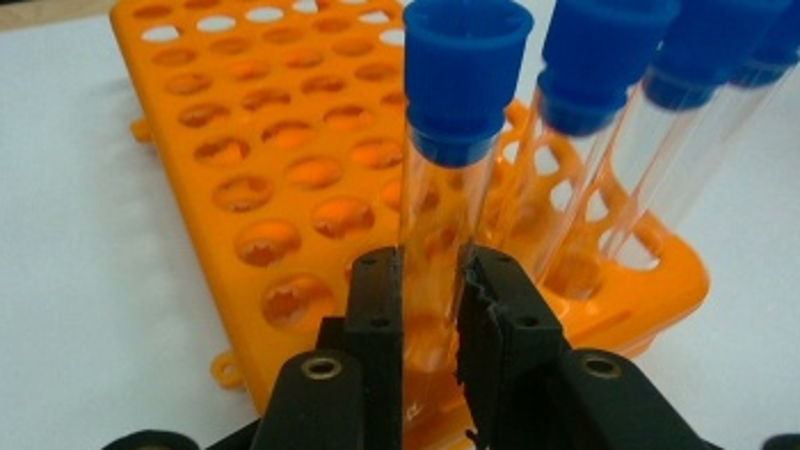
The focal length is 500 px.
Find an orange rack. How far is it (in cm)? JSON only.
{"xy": [268, 76], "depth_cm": 19.1}
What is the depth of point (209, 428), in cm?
15.4
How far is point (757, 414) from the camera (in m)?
0.16
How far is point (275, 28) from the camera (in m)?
0.22
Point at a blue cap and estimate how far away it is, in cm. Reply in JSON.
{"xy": [467, 35], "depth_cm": 5.5}
